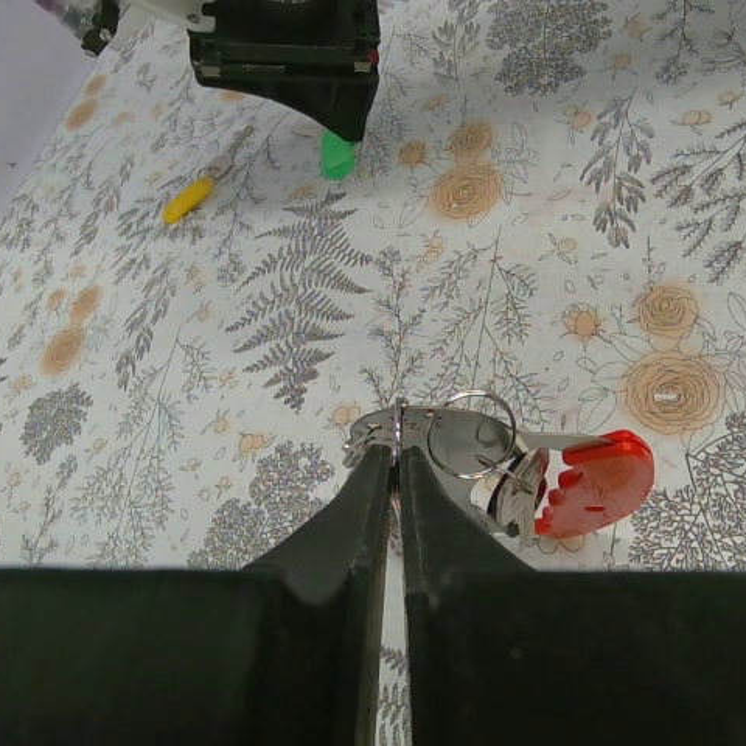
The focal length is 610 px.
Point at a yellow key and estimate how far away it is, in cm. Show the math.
Location: (198, 190)
Edge pixels: (165, 221), (211, 179)
Span in pixels = sqrt((211 - 165)^2 + (221 - 179)^2) = 62 px
Physical span ≈ 4.7 cm
Distance from the camera = focal length * physical span / span in pixels = 610 * 4.7 / 62 = 46.2 cm
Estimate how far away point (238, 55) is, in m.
0.310
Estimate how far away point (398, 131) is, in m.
0.405
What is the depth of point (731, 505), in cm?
23.7
